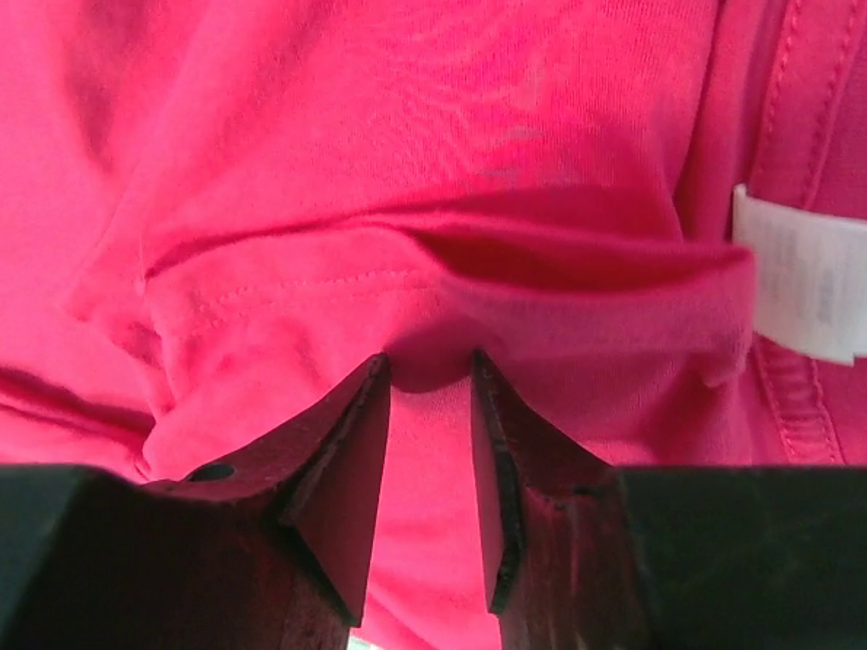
How far does the camera sit from the white label at (824, 264)? (in cm) Roughly is fine. Write numbers in words.
Nine centimetres.
how far till the fingertips are even with the t-shirt at (264, 169)
(in cm) Roughly is fine. Write numbers in words.
Two centimetres.
Estimate the left/right move needed to align the gripper with the t-shirt at (264, 169). (in cm) Roughly is fine. Write numbers in words.
Four centimetres to the left.
Which way to the white label at (824, 264) from the tool tip, left or right?
Right.
